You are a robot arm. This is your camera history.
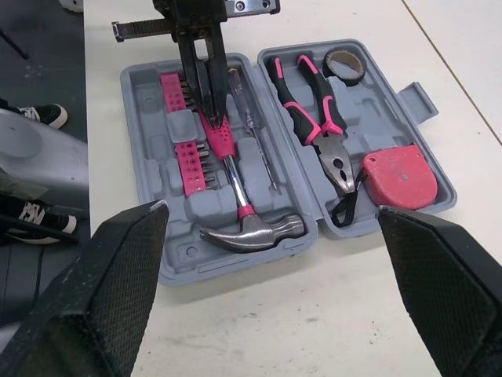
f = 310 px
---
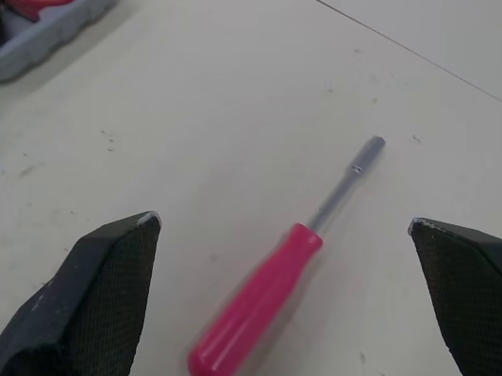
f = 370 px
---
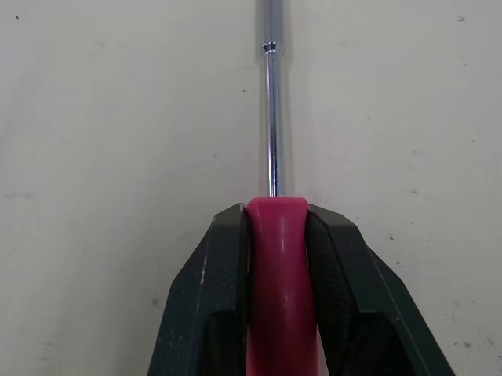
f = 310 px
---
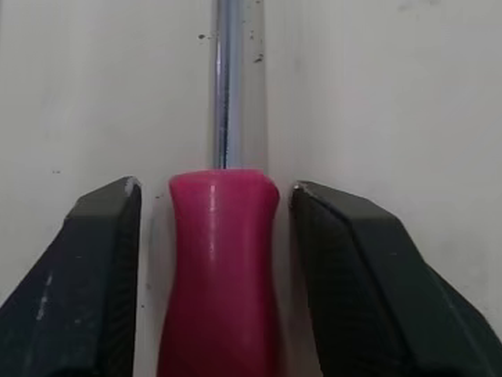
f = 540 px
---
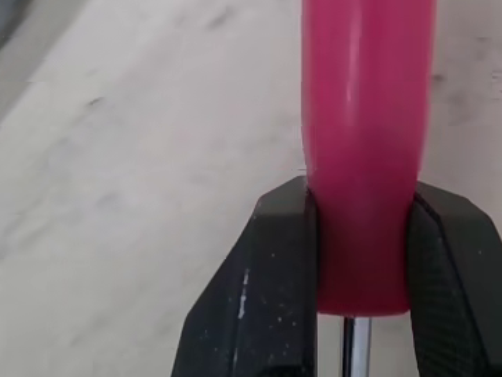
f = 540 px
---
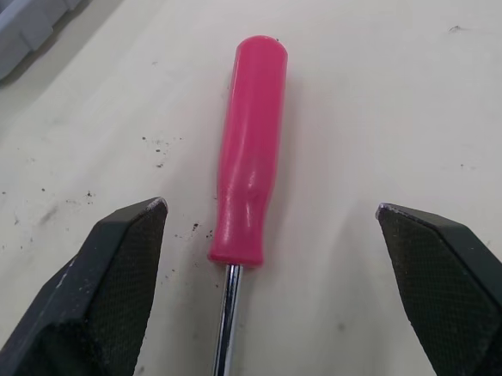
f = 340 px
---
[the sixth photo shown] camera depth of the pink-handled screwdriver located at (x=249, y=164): 0.111 m
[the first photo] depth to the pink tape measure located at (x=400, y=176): 0.250 m
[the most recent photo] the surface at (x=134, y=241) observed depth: 0.074 m
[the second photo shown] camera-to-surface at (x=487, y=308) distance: 0.068 m
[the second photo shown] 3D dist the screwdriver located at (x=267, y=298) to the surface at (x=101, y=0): 0.217 m
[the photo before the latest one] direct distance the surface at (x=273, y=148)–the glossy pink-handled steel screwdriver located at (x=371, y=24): 0.059 m
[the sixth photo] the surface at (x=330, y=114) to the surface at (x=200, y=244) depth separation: 0.020 m
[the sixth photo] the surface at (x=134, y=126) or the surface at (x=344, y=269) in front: The surface at (x=344, y=269)
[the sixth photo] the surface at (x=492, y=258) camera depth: 0.066 m
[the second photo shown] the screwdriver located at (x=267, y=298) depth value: 0.169 m
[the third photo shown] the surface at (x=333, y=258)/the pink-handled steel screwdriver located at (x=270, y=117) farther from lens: The pink-handled steel screwdriver located at (x=270, y=117)
